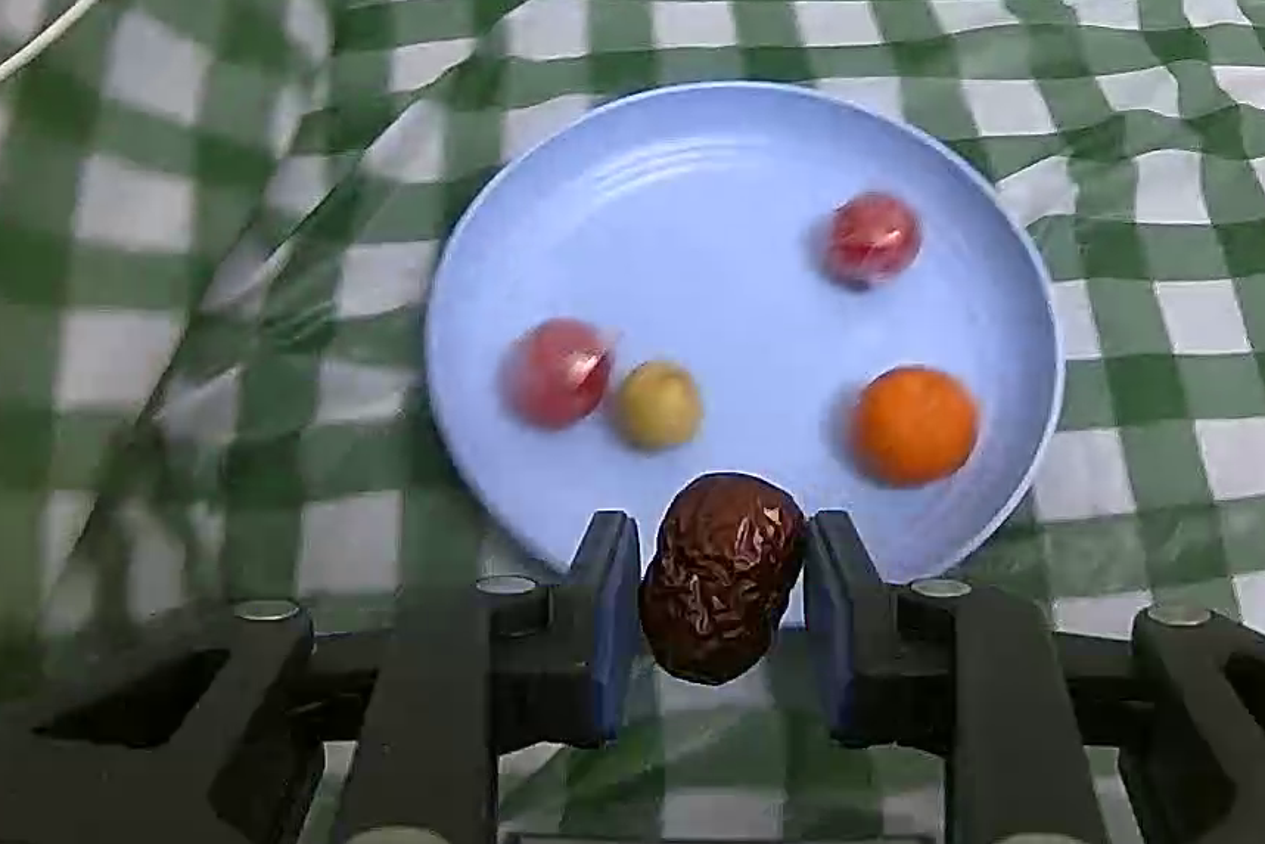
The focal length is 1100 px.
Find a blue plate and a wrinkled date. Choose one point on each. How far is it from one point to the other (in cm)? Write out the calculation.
Blue plate: at (665, 222), depth ≈ 38.0 cm
Wrinkled date: at (723, 574), depth ≈ 13.4 cm
Difference in the image plane ≈ 5.8 cm
Depth difference = 38.0 − 13.4 = 24.6 cm
Straight-line distance = √(difference in the image plane² + depth difference²) = √(5.8² + 24.6²) = 25.3 cm
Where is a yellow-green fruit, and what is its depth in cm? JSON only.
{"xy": [656, 407], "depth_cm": 32.2}
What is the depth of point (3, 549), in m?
0.19
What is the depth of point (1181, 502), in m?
0.33
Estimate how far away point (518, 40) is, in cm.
43.4
